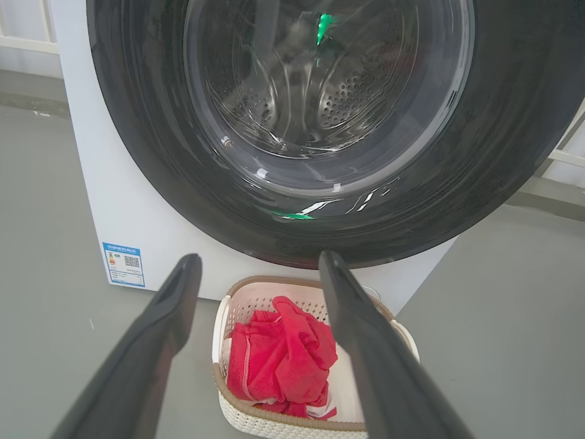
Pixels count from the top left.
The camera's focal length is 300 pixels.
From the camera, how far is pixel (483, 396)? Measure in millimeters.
I'd say 625 millimetres.
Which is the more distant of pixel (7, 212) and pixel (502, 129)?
The more distant is pixel (7, 212).
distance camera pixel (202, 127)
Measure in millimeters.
The camera is 401 millimetres from pixel (202, 127).
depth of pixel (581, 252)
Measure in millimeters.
Roughly 1208 millimetres.
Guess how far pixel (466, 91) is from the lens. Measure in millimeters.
Roughly 363 millimetres from the viewpoint.
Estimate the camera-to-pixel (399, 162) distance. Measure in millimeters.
It's about 436 millimetres away.
